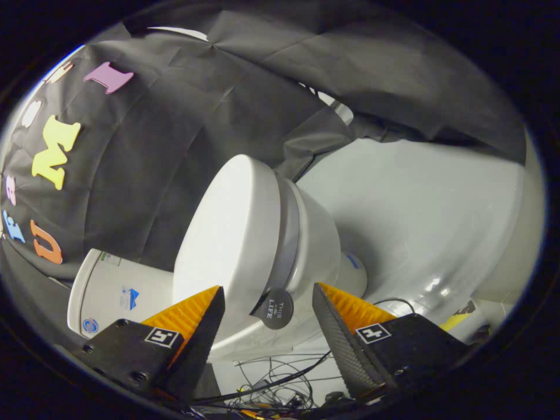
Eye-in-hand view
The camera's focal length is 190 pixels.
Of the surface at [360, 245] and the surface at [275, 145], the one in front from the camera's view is the surface at [360, 245].
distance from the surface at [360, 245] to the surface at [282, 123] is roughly 768 mm
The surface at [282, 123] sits 891 mm from the camera.
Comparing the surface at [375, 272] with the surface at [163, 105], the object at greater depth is the surface at [163, 105].
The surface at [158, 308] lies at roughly 357 mm from the camera.
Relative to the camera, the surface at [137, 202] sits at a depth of 764 mm.
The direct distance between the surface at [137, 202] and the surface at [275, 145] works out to 826 mm.
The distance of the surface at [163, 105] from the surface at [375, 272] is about 1149 mm.
